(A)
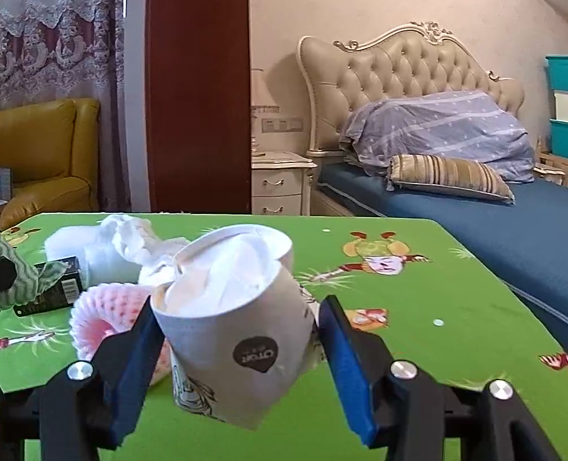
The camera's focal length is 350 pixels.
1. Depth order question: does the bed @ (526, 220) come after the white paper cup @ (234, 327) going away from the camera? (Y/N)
Y
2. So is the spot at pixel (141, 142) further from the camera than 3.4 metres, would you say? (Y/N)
N
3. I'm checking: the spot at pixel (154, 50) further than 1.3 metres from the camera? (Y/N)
N
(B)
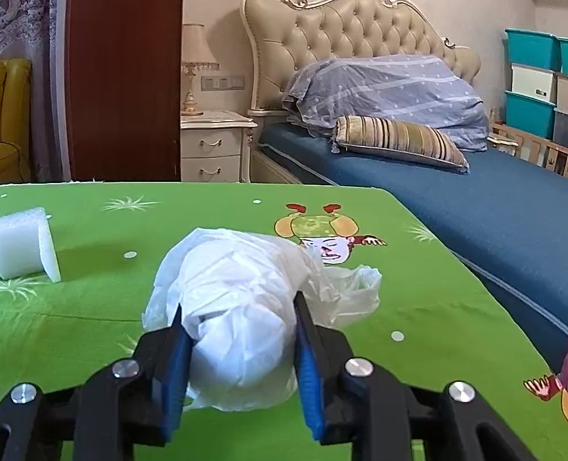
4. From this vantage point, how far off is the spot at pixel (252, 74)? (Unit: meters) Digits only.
1.90
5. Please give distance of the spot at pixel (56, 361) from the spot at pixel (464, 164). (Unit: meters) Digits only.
1.41
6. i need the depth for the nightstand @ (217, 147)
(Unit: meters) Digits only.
1.65
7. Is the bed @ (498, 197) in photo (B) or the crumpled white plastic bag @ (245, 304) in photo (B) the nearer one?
crumpled white plastic bag
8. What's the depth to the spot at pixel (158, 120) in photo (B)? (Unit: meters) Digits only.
0.74
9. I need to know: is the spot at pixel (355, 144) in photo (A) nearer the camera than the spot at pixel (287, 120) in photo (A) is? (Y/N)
Y
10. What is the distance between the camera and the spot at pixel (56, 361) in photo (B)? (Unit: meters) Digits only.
0.18
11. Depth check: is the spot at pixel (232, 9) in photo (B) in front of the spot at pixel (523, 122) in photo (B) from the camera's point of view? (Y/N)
Y
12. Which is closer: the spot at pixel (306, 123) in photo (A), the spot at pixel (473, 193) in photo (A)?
spot at pixel (473, 193) in photo (A)
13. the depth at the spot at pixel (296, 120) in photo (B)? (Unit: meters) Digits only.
1.86
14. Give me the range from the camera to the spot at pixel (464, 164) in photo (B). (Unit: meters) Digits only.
1.23
